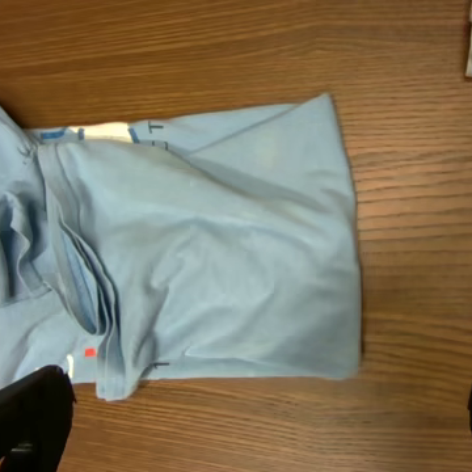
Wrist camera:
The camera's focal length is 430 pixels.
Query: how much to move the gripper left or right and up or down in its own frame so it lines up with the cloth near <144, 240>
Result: The sideways and vertical offset from the gripper's axis to the cloth near <144, 240> is 108 millimeters left and 83 millimeters down.
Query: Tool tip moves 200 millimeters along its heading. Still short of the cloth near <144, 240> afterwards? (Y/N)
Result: Y
